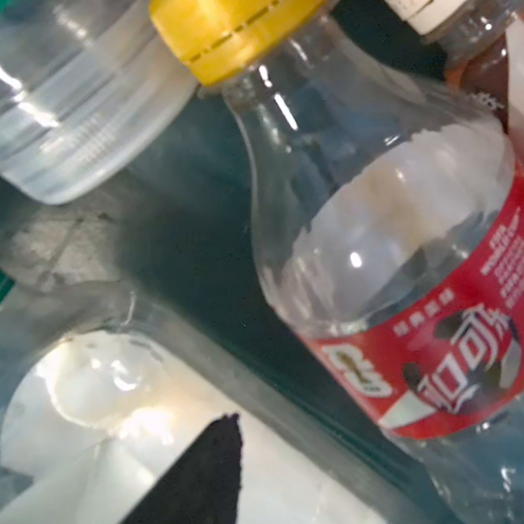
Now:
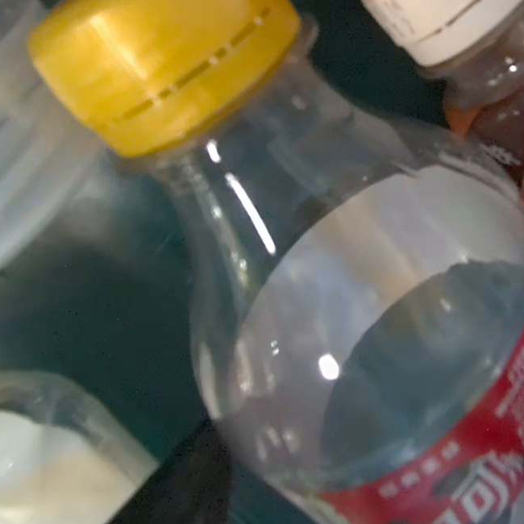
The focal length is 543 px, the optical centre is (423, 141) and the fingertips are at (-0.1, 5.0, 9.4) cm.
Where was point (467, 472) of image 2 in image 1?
[461, 319]
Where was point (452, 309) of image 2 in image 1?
[444, 193]
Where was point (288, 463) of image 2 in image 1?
[324, 317]
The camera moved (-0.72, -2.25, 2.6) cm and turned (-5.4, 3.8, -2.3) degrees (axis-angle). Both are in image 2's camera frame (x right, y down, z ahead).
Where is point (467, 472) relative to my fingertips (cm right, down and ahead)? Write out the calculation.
Match in image 1: (461, 319)
Lens distortion: small
Corrected for the turn = (461, 319) rotated by (5.4, -3.8, 2.3) degrees = (418, 264)
Parallax in y = 264 - 472 = -208 px
Pixels from centre = 264 - 141 = 123 px
Depth = (focal length · move down - pixels from centre · move ahead) / parallax = (543 · (-2.25) - 123 · 2.6) / (-208) = (-1221.75 - 319.8) / (-208) = -1541.55 / (-208) = 7.4 cm
Right of the camera ≈ 0.6 cm
Down from the camera ≈ 4.2 cm
From the fingertips = (right, down, depth) - fingertips = (0.6, 4.2, 7.4) - (-0.1, 5.0, 9.4) = (0.7, -0.8, -2.0) cm
Between the fingers? maybe
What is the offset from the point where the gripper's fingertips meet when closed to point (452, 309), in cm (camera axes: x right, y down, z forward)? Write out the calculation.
Match in image 1: (444, 193)
Lens distortion: small
Corrected for the turn = (444, 193) rotated by (5.4, -3.8, 2.3) degrees = (407, 142)
Parallax in y = 142 - 309 = -167 px
Pixels from centre = 142 - 141 = 1 px
Depth = (focal length · move down - pixels from centre · move ahead) / parallax = (543 · (-2.25) - 1 · 2.6) / (-167) = (-1221.75 - 2.6) / (-167) = -1224.35 / (-167) = 7.3 cm
Right of the camera ≈ 0.4 cm
Down from the camera ≈ 2.1 cm
From the fingertips = (right, down, depth) - fingertips = (0.4, 2.1, 7.3) - (-0.1, 5.0, 9.4) = (0.5, -2.9, -2.1) cm
Between the fingers? no
